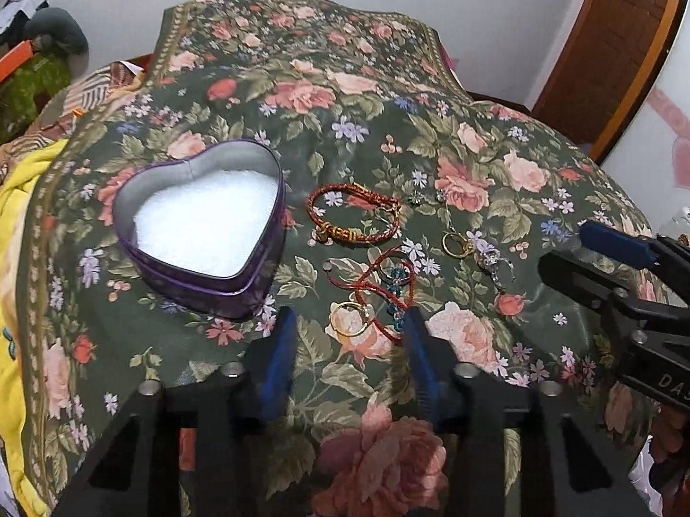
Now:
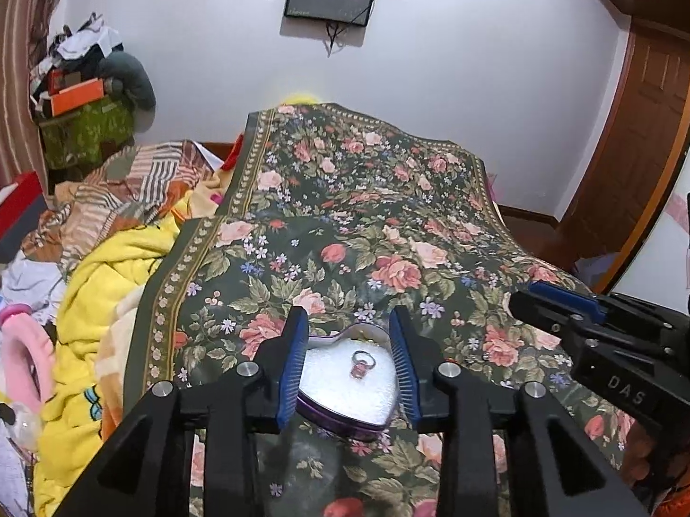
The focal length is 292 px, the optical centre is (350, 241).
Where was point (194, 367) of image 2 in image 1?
[57, 252]
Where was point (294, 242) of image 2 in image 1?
[181, 92]
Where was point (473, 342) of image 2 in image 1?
[419, 177]
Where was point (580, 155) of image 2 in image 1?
[550, 46]
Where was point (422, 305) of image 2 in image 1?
[334, 126]
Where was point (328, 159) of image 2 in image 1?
[253, 35]
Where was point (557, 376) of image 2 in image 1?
[551, 225]
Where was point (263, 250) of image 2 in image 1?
[145, 108]
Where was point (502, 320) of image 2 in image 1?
[461, 153]
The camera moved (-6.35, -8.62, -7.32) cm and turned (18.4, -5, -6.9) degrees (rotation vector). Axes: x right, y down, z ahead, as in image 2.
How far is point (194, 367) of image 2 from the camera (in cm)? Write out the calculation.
Match in image 1: (57, 252)
Lens distortion: too large to triangulate
Estimated depth ≈ 21.3 cm
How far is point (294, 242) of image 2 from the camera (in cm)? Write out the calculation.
Match in image 1: (181, 92)
Lens distortion: too large to triangulate
Estimated depth ≈ 34.8 cm
